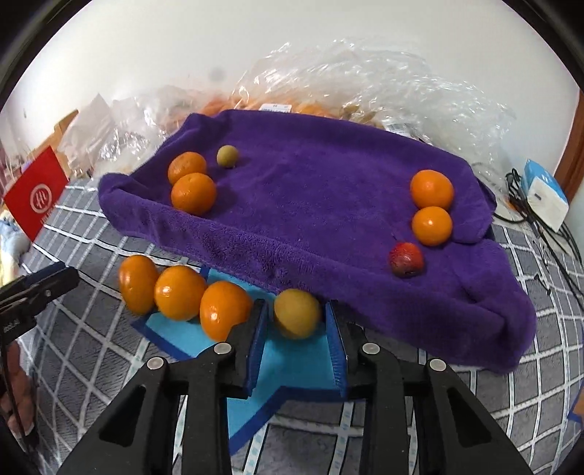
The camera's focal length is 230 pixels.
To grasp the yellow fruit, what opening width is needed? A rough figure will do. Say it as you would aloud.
twenty-five millimetres
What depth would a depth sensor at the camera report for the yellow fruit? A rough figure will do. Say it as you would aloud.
one hundred eight millimetres
